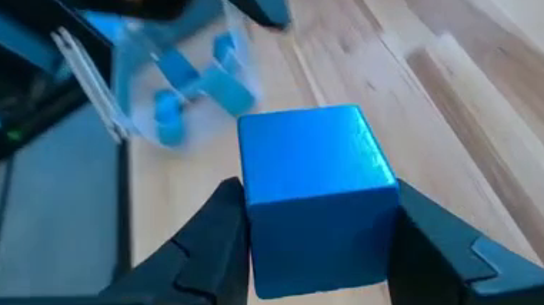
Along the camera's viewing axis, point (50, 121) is 684 millimeters out.
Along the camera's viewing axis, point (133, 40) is 582 millimeters out.
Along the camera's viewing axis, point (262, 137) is 104 millimeters out.
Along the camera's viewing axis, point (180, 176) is 486 millimeters out.
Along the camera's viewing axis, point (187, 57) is 588 millimeters out.
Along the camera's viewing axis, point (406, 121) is 384 millimeters out.
